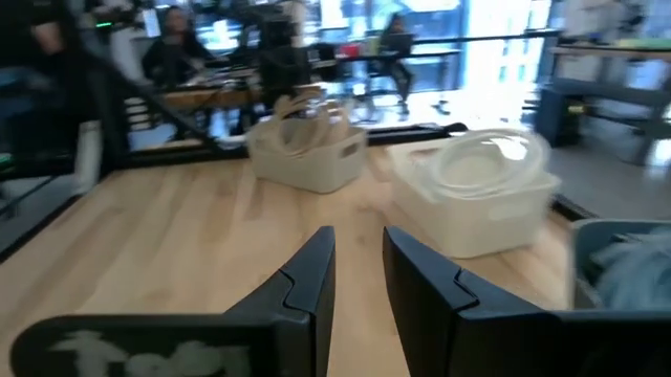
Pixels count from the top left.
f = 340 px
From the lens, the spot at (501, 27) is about 4.15 metres away.
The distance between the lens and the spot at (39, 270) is 0.40 metres.
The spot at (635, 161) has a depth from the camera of 2.71 metres.
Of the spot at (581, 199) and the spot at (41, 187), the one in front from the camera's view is the spot at (41, 187).
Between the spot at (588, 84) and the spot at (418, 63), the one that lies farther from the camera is the spot at (418, 63).
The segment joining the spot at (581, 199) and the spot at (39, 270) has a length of 2.71 metres.
